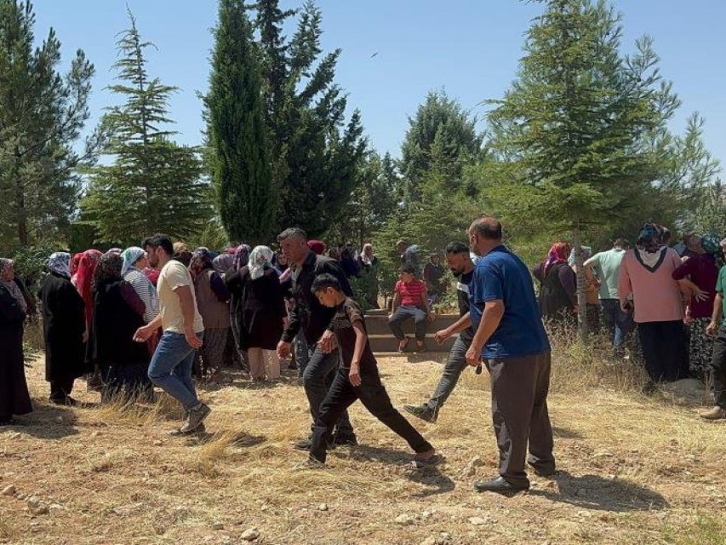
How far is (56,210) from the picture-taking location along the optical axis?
24.2 meters

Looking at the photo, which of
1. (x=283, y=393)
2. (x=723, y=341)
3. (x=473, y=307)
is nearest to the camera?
(x=473, y=307)

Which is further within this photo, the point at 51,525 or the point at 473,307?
the point at 473,307

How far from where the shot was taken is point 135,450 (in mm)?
6160

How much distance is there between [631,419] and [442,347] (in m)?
4.56

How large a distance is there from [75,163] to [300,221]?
7619mm

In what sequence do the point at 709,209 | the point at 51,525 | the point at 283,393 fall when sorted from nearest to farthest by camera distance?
the point at 51,525 → the point at 283,393 → the point at 709,209

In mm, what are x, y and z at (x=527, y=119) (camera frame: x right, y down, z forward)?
(2063, -1927, 10304)

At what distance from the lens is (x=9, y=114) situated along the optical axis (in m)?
23.9

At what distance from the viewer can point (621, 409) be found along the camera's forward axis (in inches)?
317

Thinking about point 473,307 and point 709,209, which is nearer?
point 473,307

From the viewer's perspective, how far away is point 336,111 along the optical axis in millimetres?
24798

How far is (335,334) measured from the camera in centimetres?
564

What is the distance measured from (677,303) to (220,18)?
1541 centimetres

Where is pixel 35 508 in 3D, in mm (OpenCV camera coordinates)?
(-1995, 1440, 4774)

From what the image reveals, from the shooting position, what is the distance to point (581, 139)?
1001cm

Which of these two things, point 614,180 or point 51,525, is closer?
point 51,525

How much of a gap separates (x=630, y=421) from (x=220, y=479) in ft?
12.9

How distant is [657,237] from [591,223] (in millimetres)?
1738

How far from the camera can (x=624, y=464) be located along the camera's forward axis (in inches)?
236

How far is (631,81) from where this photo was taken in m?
21.6

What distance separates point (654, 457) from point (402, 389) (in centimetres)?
336

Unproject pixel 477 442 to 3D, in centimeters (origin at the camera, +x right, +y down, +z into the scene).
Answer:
(91, 136, 653)
